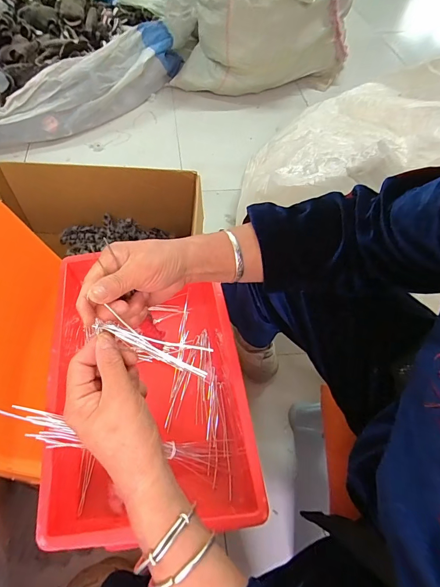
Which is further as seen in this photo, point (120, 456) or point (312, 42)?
point (312, 42)

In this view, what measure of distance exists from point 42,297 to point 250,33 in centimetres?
124.7

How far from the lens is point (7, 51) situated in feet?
3.624

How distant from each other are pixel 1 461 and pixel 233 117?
1.383 m

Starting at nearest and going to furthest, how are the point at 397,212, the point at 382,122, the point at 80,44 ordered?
1. the point at 397,212
2. the point at 382,122
3. the point at 80,44

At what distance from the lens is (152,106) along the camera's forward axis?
1.295 metres

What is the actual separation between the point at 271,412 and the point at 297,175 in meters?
0.559

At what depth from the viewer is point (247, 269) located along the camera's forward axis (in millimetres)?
396

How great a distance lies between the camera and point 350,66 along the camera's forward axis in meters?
1.493

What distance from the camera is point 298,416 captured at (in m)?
0.810

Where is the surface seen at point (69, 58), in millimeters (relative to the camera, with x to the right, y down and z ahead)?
(-527, -823, 1011)

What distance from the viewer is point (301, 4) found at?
1.150m

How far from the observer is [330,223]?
39.5 cm

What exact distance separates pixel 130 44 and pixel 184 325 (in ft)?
4.082

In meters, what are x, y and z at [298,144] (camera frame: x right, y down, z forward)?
(0.195, -0.402, 0.895)

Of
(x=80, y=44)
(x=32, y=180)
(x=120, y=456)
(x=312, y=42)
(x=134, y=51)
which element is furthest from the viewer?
(x=312, y=42)

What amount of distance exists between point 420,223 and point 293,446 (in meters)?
0.631

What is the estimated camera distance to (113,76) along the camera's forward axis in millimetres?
1165

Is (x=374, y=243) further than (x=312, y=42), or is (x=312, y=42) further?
(x=312, y=42)

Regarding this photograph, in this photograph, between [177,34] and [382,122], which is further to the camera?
[177,34]

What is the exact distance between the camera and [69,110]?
44.39 inches

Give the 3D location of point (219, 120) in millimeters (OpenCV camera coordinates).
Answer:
(-14, -735, 1350)

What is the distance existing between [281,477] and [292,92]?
146.1cm
